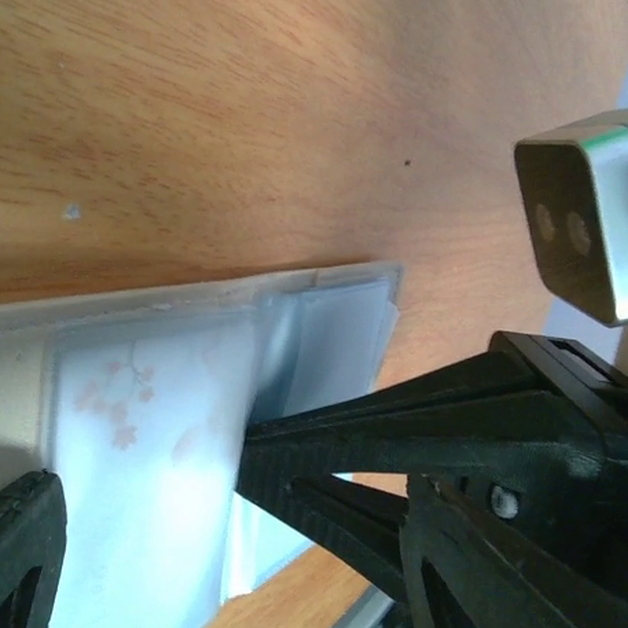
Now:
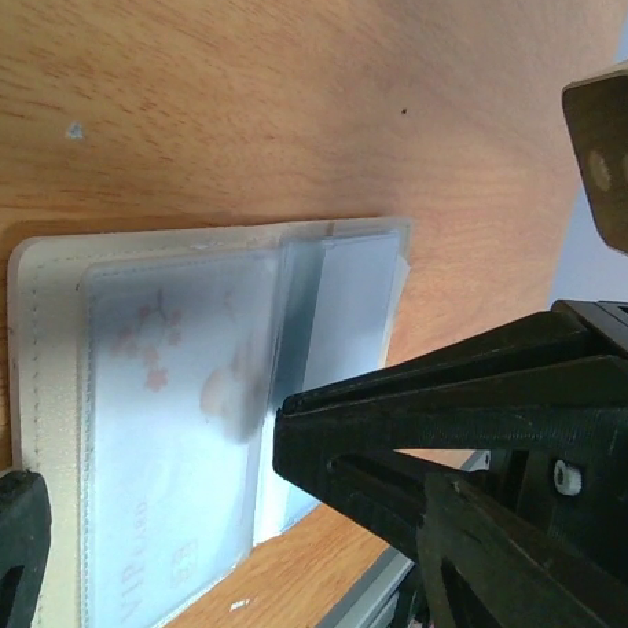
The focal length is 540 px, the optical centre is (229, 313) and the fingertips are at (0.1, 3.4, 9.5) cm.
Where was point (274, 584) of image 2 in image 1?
out of view
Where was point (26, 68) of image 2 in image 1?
[25, 155]
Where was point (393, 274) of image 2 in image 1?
[382, 319]
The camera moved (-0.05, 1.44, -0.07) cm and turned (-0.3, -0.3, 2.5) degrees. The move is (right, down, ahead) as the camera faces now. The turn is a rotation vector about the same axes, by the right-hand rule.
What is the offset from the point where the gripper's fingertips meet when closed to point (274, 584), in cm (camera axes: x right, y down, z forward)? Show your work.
In image 1: out of view, so can't triangulate
Depth by eye ≈ 20.4 cm
Right of the camera = (x − centre x) × depth / focal length = (274 − 229) × 20.4 / 540 = 1.7 cm
Down from the camera = (y − centre y) × depth / focal length = (584 − 313) × 20.4 / 540 = 10.2 cm
Offset = (right, down, depth) − fingertips = (1.7, 10.2, 20.4) − (0.1, 3.4, 9.5) = (1.6, 6.8, 10.9) cm
Between the fingers? no
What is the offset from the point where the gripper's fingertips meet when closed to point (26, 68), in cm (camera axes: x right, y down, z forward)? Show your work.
In image 1: (25, 155)
Lens distortion: small
With the camera's turn undone = (25, 155) rotated by (0.3, 0.3, -2.5) degrees = (21, 161)
Disparity in y = 161 − 68 = 93 px
Pixels from centre = 161 − 313 = -152 px
Depth = (focal length × move down − pixels from centre × move ahead) / disparity = (540 × 1.44 − (-152) × (-0.07)) / 93 = (777.6 − 10.64) / 93 = 766.96 / 93 = 8.2 cm
Right of the camera = (x − centre x) × depth / focal length = (26 − 229) × 8.2 / 540 = -3.1 cm
Down from the camera = (y − centre y) × depth / focal length = (68 − 313) × 8.2 / 540 = -3.7 cm
Offset = (right, down, depth) − fingertips = (-3.1, -3.7, 8.2) − (0.1, 3.4, 9.5) = (-3.2, -7.1, -1.3) cm
Between the fingers? no
